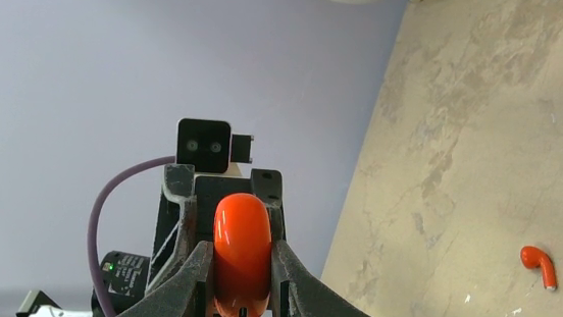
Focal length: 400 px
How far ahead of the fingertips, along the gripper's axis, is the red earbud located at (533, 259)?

0.055 meters or so.

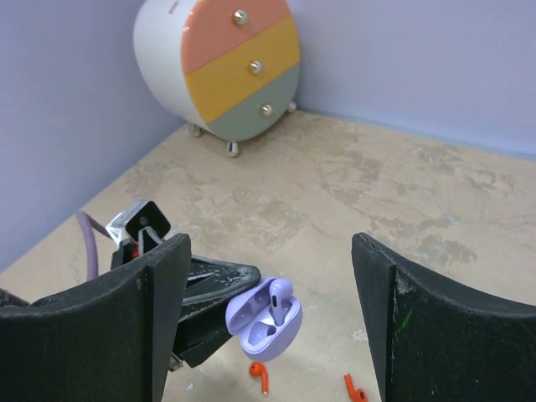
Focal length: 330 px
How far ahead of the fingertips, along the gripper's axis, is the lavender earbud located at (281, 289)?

0.011 meters or so.

